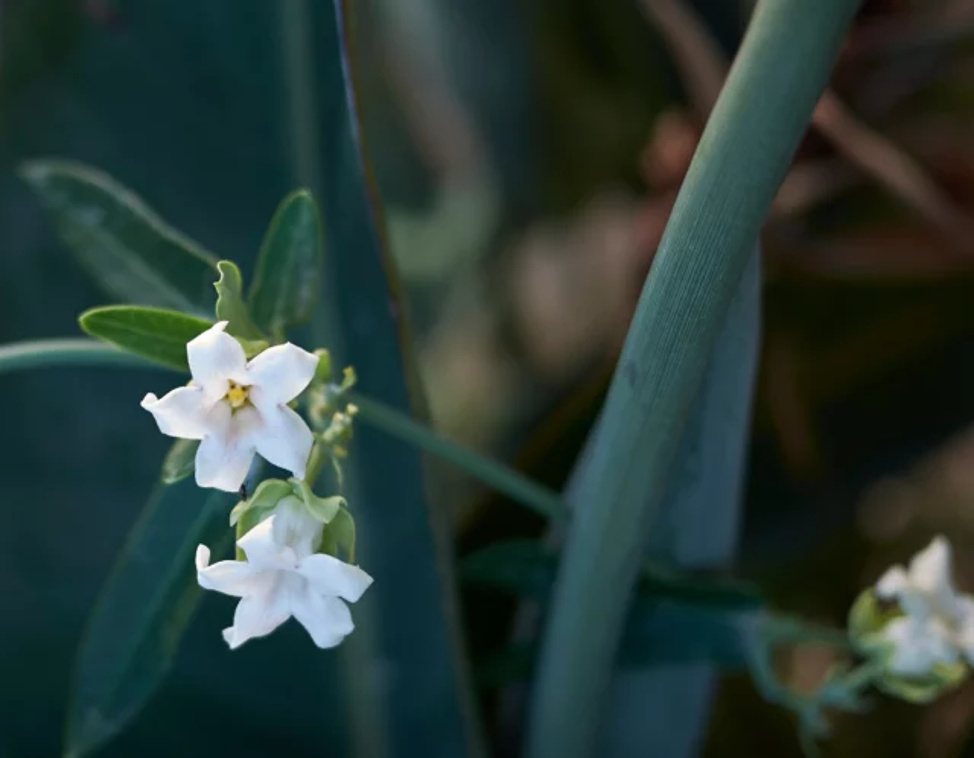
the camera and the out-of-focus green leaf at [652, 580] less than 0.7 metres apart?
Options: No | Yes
Yes

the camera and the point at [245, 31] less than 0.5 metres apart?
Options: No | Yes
Yes

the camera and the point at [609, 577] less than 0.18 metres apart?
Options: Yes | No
No

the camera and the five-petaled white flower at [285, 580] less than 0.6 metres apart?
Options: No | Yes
Yes

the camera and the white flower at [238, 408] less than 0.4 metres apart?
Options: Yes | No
Yes

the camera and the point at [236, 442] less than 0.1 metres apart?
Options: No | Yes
No

